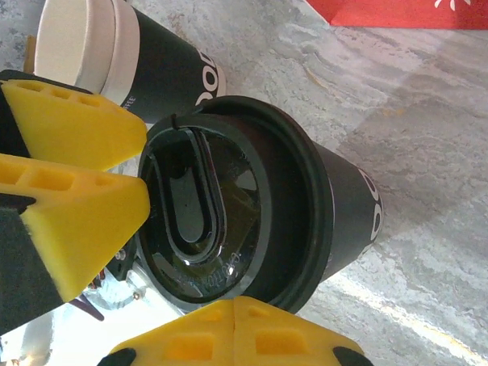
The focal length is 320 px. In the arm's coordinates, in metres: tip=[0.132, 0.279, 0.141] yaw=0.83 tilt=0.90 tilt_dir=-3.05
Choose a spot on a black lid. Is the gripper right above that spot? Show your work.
Black lid: at (235, 225)
Where the gripper would land: (381, 268)
Gap right in the image: about -0.009 m
Gap up in the image: about 0.027 m
Image right, in the arm's axes = (cos(yaw), sin(yaw)) = (cos(0.83), sin(0.83)) = (0.675, 0.738)
Image up, in the arm's axes = (-sin(yaw), cos(yaw)) = (-0.738, 0.675)
Move = gap right * image right + gap up * image up = -0.009 * (0.675, 0.738) + 0.027 * (-0.738, 0.675) = (-0.026, 0.012) m
Target = tip + move = (0.132, 0.279) + (-0.026, 0.012) = (0.106, 0.291) m
Distance to move = sqrt((-0.026)^2 + 0.012^2) = 0.029 m
Lined up (within 0.02 m)? 0.029 >= 0.02, so no
